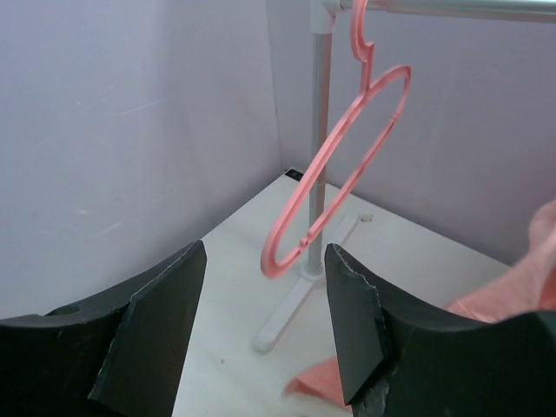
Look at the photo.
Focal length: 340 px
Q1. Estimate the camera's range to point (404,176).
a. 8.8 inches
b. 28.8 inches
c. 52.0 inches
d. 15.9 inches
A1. b

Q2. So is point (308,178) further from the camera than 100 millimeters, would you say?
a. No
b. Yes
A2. b

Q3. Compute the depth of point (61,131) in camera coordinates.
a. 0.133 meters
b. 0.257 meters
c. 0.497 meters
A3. c

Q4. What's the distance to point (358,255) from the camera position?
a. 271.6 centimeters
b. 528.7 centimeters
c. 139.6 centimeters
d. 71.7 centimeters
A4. d

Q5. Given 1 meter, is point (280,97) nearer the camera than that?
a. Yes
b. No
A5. a

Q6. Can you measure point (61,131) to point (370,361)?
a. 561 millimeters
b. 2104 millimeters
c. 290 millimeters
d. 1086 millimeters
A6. a

